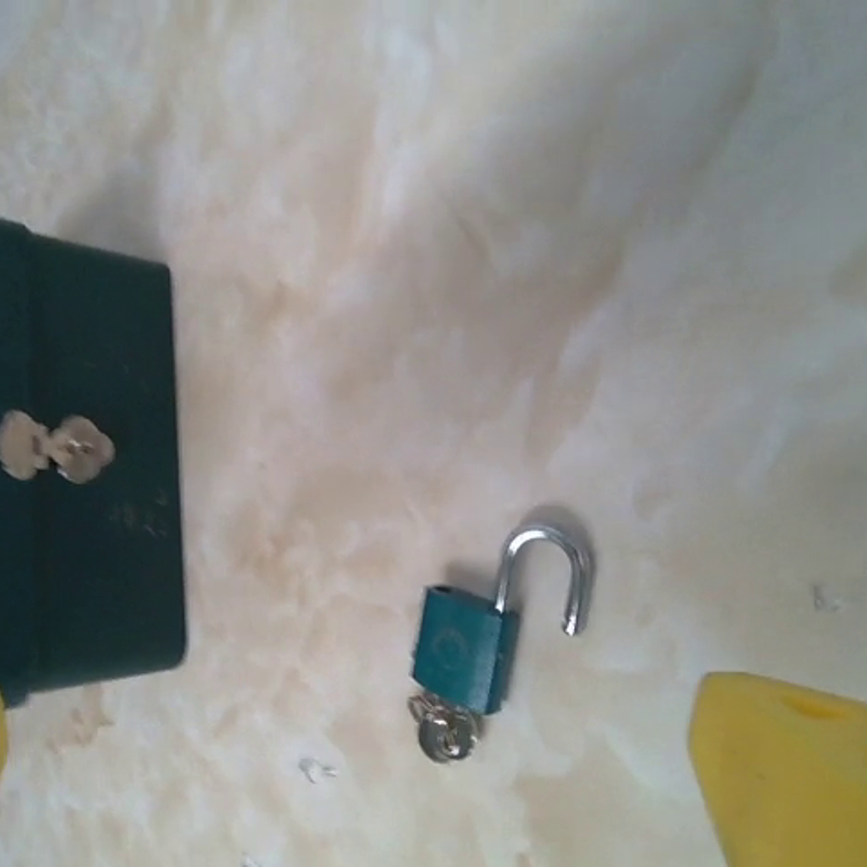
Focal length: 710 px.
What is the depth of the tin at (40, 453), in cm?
25.1
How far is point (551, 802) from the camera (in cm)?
16.2
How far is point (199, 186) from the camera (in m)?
0.287
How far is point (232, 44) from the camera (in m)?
0.275
